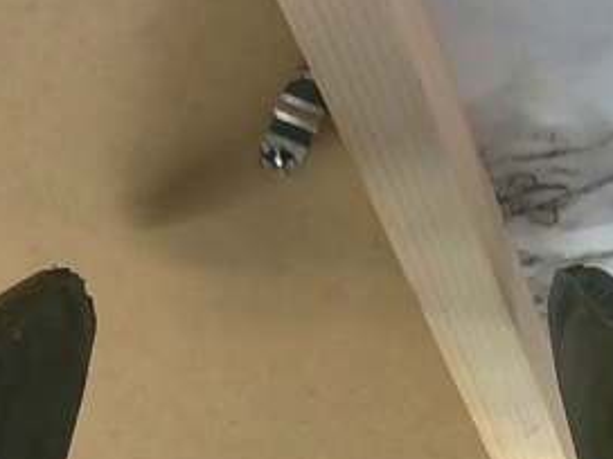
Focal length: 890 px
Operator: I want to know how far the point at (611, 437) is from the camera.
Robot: about 0.121 meters
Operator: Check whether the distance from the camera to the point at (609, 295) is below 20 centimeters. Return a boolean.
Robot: true
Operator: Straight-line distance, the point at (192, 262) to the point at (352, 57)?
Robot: about 0.063 meters
